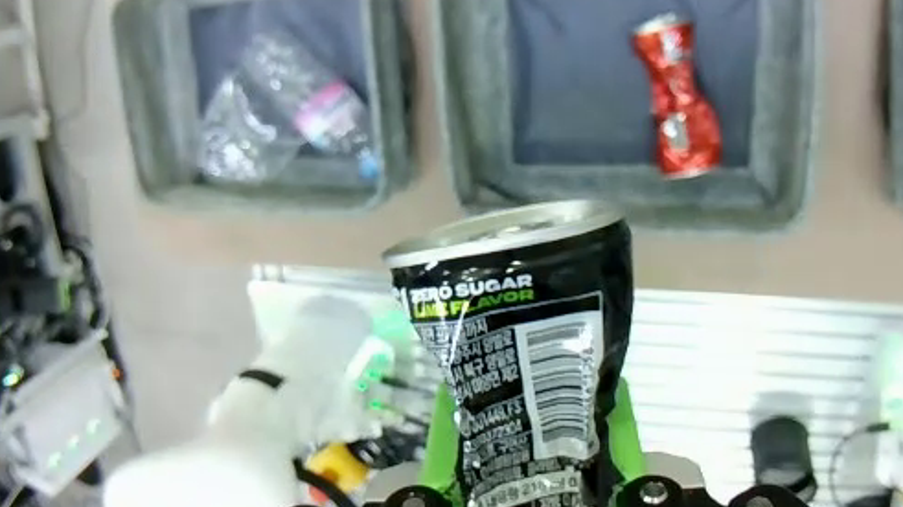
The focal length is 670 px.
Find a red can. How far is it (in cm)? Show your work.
Location: (686, 118)
Opposite edges: (661, 15), (695, 175)
Size in pixels = √((695 − 661)² + (175 − 15)²) = 164 px
True size ≈ 12.8 cm
Distance from the camera = focal length × true size / size in pixels = 670 × 12.8 / 164 = 52.3 cm
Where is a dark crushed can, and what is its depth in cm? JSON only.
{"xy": [517, 300], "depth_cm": 11.8}
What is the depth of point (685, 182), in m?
0.566
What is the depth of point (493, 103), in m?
0.575
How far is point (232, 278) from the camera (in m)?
1.902
